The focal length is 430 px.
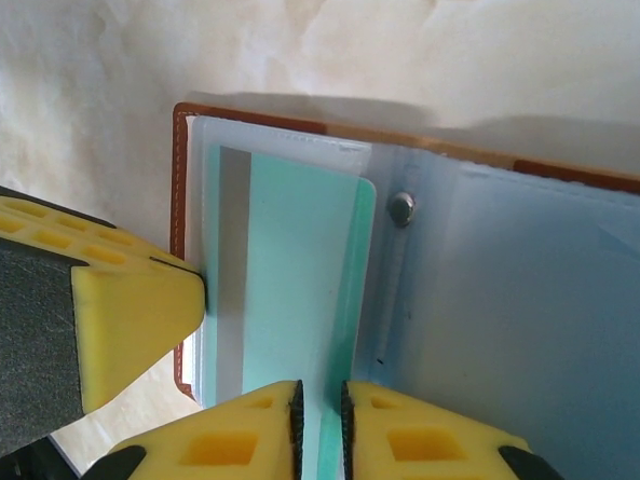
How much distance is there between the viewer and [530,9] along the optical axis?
0.232 feet

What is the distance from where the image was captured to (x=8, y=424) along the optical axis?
9.1cm

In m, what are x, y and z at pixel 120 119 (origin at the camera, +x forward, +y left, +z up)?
(0.160, 0.075, 0.046)

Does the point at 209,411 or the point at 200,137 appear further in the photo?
the point at 200,137

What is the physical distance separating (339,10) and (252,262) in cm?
6.2

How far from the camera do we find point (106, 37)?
0.510 feet

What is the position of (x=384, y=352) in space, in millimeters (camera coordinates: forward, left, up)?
(87, -13, -23)

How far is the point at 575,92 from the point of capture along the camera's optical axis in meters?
0.069

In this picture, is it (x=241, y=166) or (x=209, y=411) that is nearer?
(x=209, y=411)

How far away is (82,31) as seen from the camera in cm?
16.6

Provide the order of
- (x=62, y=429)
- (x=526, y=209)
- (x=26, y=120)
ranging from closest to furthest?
(x=526, y=209) → (x=26, y=120) → (x=62, y=429)

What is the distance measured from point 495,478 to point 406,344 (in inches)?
1.17

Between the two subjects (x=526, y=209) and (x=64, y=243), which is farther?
(x=64, y=243)

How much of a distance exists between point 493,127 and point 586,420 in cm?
5.1

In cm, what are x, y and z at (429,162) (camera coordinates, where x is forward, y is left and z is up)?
(7.9, -2.0, 1.5)

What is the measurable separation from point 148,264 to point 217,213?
0.91 inches

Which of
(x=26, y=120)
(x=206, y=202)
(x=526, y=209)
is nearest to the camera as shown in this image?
(x=526, y=209)

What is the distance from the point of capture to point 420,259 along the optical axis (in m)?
0.078

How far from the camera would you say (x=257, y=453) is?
63 mm

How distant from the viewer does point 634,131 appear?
65mm

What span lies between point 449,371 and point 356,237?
30mm

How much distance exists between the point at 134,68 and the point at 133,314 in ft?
0.301

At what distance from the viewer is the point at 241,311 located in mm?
114
